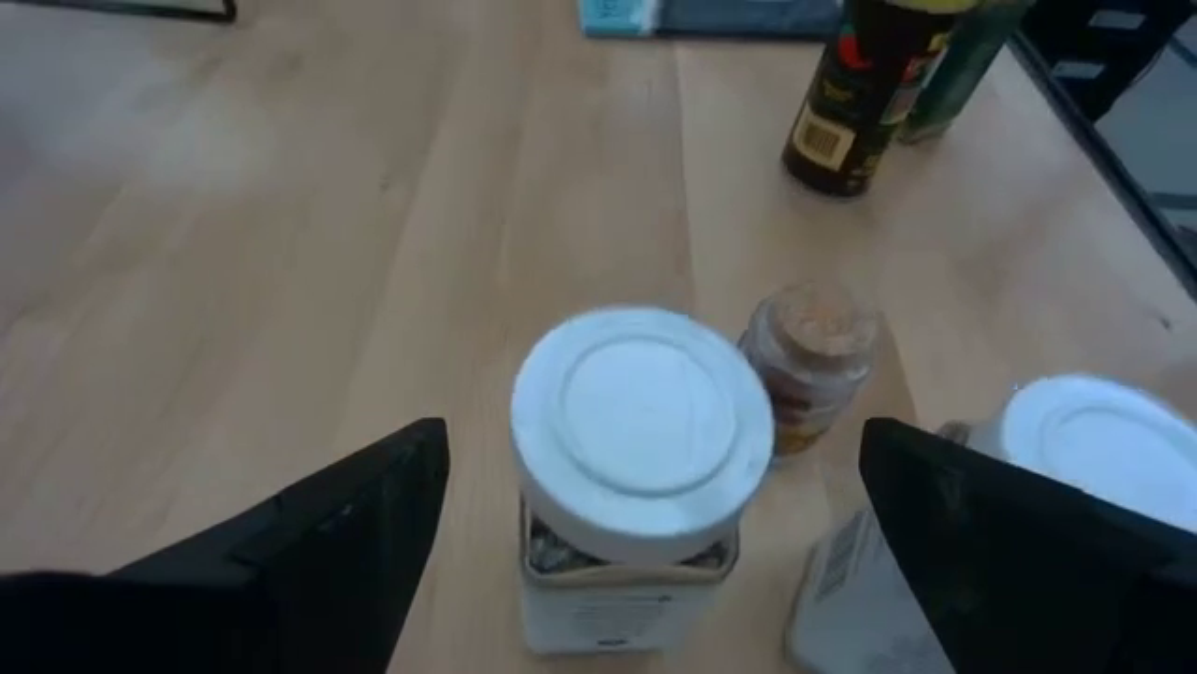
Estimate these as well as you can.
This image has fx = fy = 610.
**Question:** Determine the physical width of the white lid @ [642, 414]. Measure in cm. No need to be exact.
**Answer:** 4 centimeters

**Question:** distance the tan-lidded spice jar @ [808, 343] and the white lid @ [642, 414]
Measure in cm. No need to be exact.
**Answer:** 9 centimeters

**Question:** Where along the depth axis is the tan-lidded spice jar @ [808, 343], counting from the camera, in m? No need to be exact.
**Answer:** 0.17 meters

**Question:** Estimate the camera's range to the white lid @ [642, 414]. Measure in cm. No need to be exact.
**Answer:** 10 centimeters

